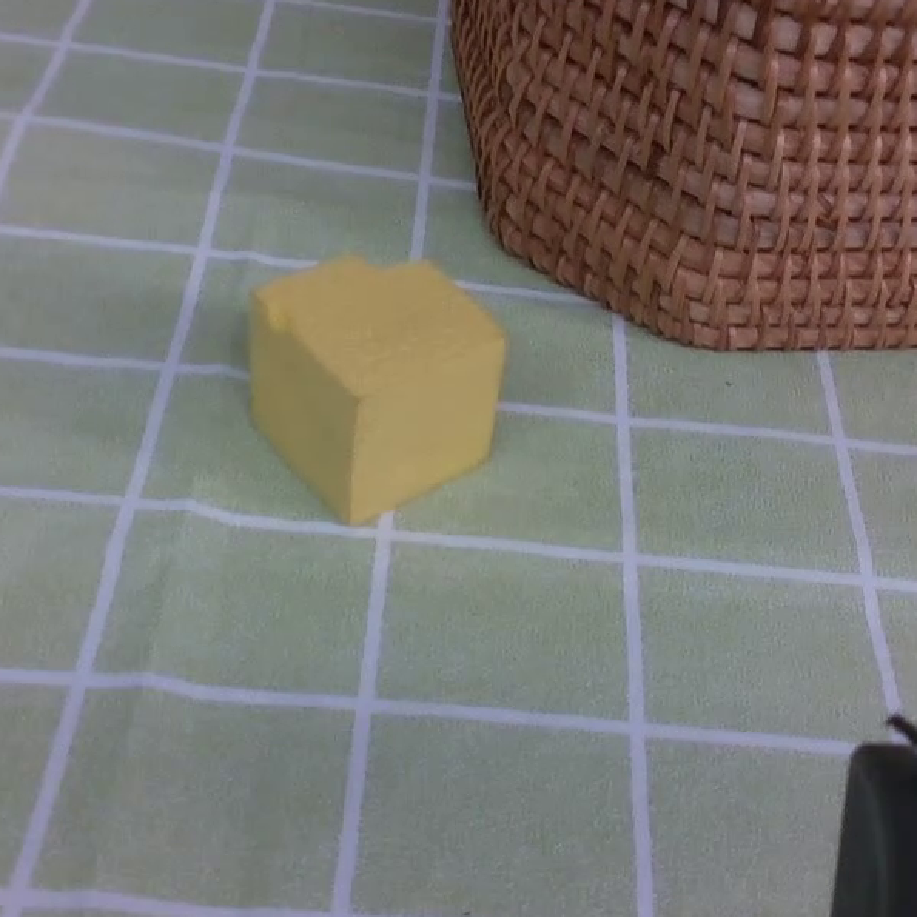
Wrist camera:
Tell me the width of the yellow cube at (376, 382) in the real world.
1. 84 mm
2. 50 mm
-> 2.
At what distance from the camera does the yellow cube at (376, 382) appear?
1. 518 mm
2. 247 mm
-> 2.
